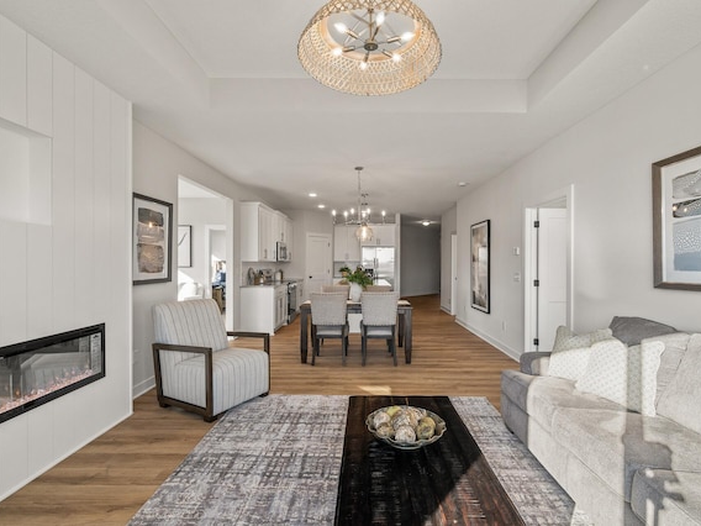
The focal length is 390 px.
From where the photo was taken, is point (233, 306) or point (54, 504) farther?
point (233, 306)

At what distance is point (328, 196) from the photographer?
307 inches

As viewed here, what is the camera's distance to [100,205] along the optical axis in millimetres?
2970

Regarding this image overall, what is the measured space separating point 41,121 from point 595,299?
14.1ft

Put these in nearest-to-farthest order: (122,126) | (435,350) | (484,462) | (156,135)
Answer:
(484,462), (122,126), (156,135), (435,350)

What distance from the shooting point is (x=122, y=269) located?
10.6 feet

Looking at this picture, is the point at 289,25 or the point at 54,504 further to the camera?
the point at 289,25

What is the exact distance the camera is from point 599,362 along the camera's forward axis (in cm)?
235

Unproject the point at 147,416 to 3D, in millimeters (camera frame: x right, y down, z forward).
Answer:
(-1683, 1278, 3270)

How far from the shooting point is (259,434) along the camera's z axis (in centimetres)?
290

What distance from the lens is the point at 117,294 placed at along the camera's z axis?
3.18m

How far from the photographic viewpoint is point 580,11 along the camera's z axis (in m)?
2.45

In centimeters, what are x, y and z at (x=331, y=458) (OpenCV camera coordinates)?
(-12, 128, 253)

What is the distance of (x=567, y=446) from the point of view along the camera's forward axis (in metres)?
2.01

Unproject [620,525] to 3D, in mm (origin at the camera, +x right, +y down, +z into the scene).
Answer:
(1162, 1129, 1632)

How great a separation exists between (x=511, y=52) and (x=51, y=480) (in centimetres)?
425

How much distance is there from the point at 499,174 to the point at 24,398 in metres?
5.70

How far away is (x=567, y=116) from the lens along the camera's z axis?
135 inches

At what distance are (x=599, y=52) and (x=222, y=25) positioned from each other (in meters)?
2.49

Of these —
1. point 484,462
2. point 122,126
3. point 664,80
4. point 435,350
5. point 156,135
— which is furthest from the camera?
point 435,350

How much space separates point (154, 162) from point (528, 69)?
364cm

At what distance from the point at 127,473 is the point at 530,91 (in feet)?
13.5

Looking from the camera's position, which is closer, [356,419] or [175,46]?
[356,419]
